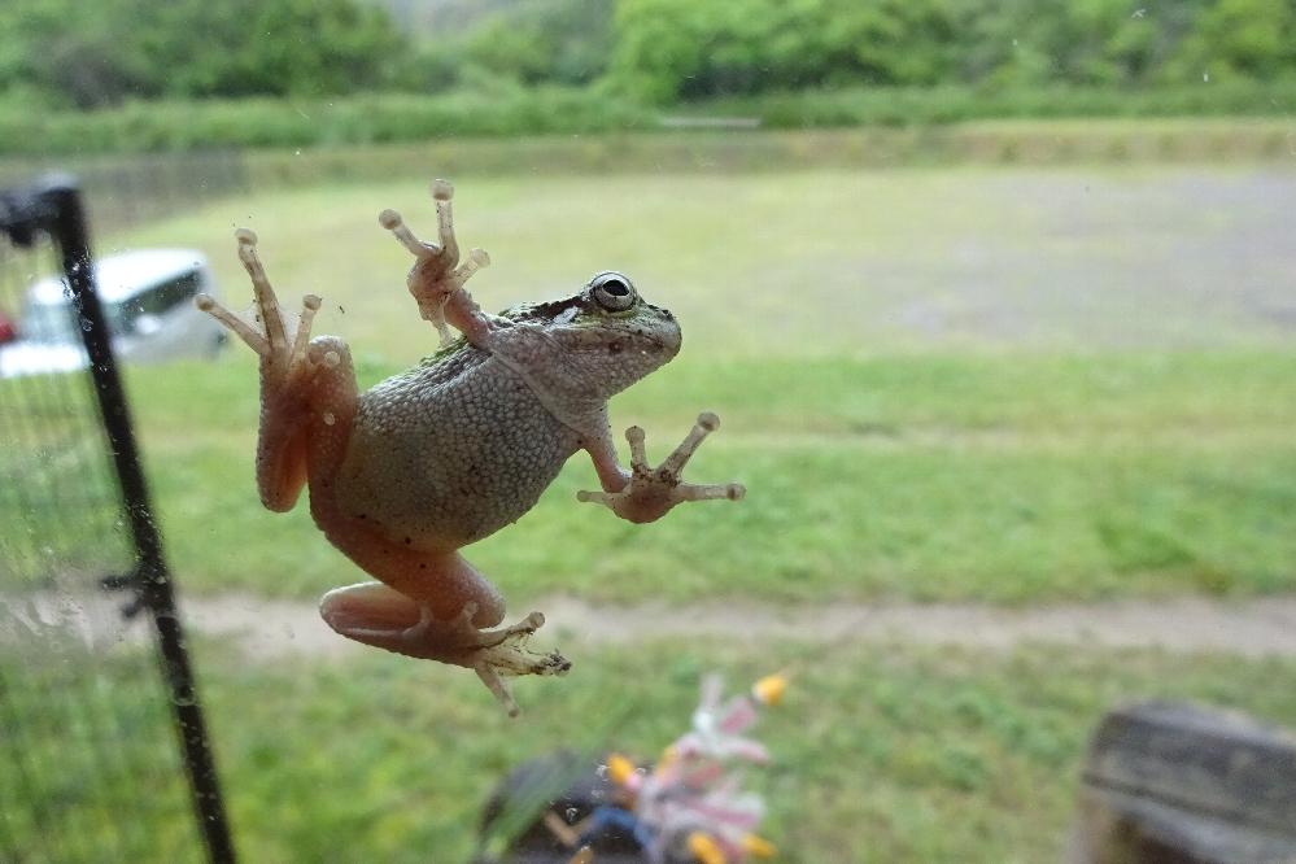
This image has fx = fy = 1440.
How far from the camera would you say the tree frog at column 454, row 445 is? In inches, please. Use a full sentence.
From the viewpoint of this photo, the tree frog at column 454, row 445 is 4.6 in away.
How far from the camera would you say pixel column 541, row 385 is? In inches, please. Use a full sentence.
From the viewpoint of this photo, pixel column 541, row 385 is 4.7 in away.
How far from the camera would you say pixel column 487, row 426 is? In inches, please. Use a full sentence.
From the viewpoint of this photo, pixel column 487, row 426 is 4.6 in away.
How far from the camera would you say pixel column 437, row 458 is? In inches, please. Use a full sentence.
From the viewpoint of this photo, pixel column 437, row 458 is 4.6 in away.
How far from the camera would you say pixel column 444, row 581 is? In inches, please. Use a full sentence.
From the viewpoint of this photo, pixel column 444, row 581 is 4.9 in away.
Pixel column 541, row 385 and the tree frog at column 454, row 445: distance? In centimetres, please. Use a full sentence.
Measured point to point, pixel column 541, row 385 and the tree frog at column 454, row 445 are 0.9 cm apart.
